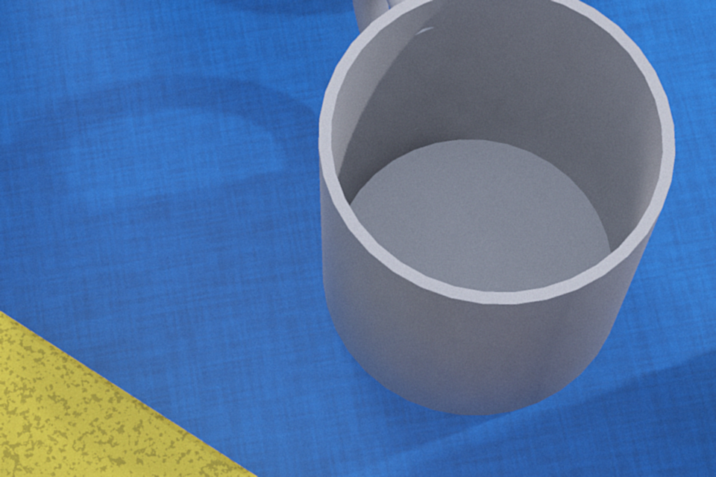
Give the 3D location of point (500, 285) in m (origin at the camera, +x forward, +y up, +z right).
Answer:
(0.539, -0.014, 0.041)

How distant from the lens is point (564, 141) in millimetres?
535

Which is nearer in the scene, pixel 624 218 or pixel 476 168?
pixel 624 218

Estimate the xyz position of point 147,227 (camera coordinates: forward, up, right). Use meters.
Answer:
(0.550, 0.003, -0.062)

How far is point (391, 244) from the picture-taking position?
21.41 inches

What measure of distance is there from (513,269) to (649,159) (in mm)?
77

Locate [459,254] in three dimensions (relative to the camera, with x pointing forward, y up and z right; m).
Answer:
(0.543, -0.005, 0.030)

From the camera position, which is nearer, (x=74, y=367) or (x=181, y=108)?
(x=74, y=367)

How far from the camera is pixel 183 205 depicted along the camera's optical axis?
1.812ft

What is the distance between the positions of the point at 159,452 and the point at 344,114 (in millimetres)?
100

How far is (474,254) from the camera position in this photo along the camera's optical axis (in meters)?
0.543

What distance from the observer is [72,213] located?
0.551 m

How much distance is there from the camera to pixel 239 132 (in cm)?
56.1

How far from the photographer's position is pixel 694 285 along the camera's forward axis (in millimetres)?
544

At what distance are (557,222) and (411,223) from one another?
43 mm

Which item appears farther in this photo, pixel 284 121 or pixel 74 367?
pixel 284 121

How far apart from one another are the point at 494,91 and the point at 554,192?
1.67 inches

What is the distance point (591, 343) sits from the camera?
19.96 inches

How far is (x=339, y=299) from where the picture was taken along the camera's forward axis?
0.507 m

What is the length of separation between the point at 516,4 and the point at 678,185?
10.6cm

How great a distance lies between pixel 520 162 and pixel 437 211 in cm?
3.0
